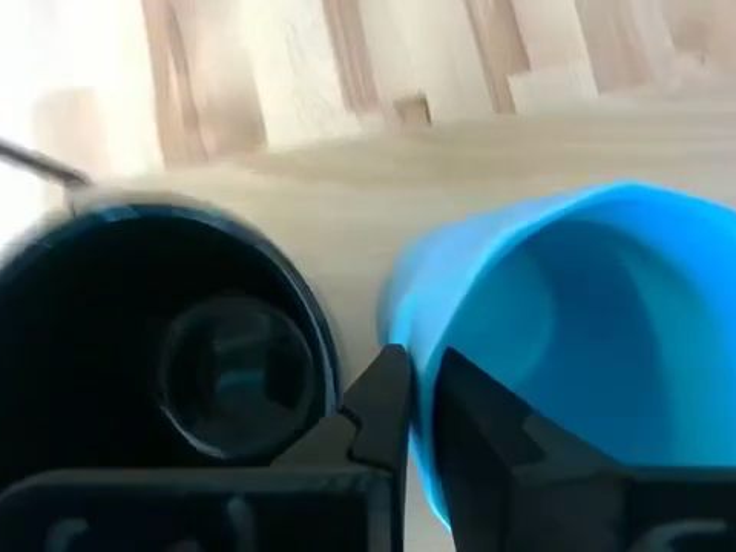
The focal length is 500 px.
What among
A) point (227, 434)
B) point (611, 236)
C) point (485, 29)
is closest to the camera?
point (611, 236)

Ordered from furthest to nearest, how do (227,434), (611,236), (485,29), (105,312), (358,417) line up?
(485,29) > (227,434) > (105,312) > (611,236) > (358,417)

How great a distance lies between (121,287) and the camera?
0.556 feet

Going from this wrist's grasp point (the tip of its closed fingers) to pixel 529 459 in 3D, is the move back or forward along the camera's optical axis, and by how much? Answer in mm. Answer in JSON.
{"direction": "back", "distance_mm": 50}

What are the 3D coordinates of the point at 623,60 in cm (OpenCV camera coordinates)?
(13.4, -11.3, 25.9)

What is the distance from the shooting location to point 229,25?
0.912ft

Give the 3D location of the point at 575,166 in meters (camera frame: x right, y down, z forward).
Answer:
(0.089, -0.047, 0.212)

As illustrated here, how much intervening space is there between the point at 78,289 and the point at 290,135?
148mm

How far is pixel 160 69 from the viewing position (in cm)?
27.9

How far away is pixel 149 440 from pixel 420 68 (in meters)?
0.22

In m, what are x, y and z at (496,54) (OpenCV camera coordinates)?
(0.068, -0.118, 0.265)

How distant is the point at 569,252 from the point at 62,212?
26.7 centimetres

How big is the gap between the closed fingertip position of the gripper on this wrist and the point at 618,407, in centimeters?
6.3

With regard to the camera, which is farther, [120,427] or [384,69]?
[384,69]

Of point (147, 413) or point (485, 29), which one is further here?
point (485, 29)

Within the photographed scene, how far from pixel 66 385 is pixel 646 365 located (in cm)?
17.6

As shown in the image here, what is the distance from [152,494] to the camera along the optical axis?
0.114ft

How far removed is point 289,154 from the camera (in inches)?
8.76

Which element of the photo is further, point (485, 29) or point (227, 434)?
point (485, 29)

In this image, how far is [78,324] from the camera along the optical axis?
0.536 feet

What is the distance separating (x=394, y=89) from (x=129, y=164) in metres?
0.15

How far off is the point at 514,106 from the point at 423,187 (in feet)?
0.28

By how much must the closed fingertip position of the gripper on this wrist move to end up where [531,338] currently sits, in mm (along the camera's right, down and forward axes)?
(40, -1, 44)

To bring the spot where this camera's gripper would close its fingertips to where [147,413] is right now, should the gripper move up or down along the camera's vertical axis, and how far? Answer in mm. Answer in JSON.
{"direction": "down", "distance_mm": 35}

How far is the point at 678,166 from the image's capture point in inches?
8.22

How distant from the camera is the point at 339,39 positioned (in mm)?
272

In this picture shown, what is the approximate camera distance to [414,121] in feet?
0.87
